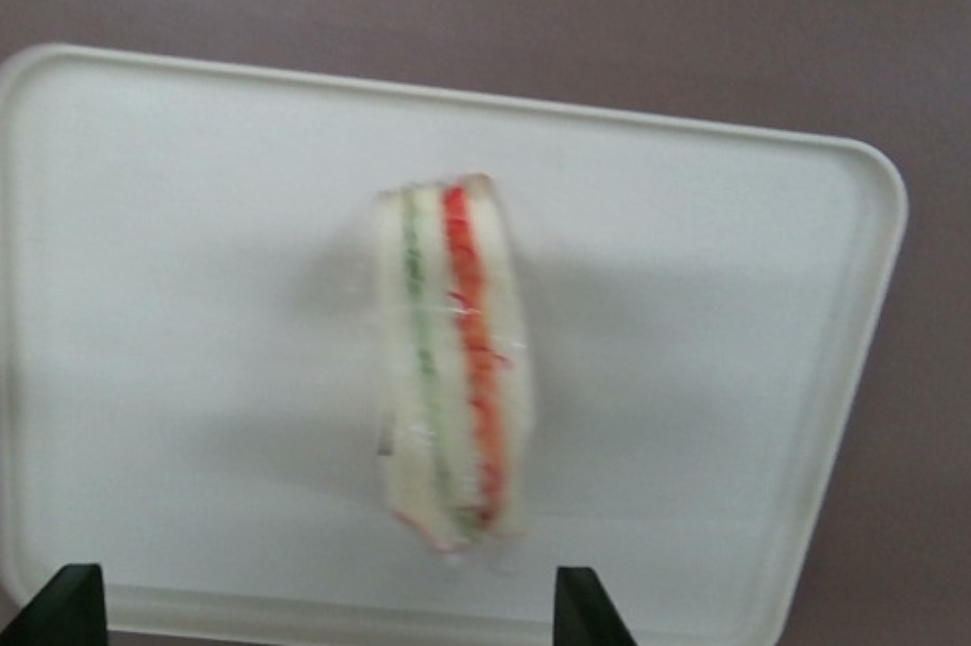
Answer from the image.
Robot, how far forward along the gripper's axis is the tray at 183,342 from your fingertips?
1. 38.8 centimeters
2. 18.0 centimeters
2. 18.0 centimeters
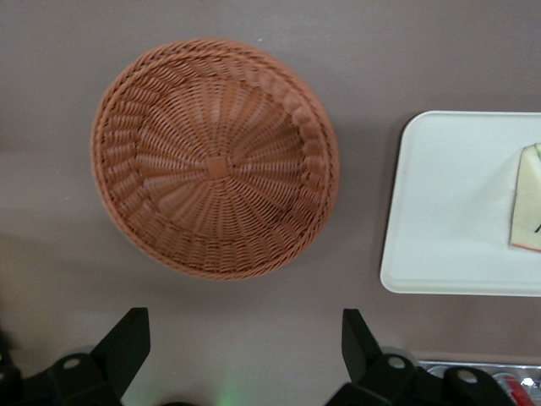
Robot, how far forward along the gripper's axis is the basket at 215,150 from your fingertips?
1. 17.9 centimeters
2. 26.8 centimeters
2. 26.8 centimeters
